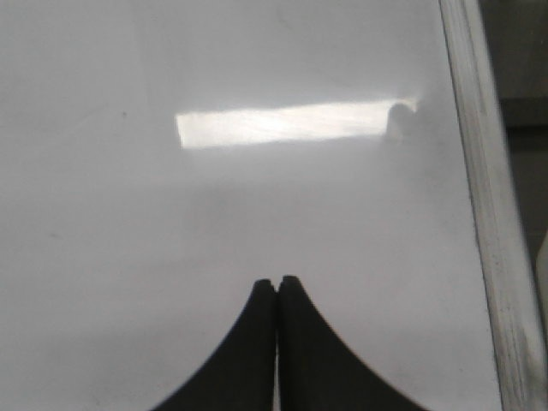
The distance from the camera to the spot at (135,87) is 21.5 cm.
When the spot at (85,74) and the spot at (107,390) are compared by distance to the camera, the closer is the spot at (107,390).
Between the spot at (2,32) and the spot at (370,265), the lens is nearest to the spot at (370,265).
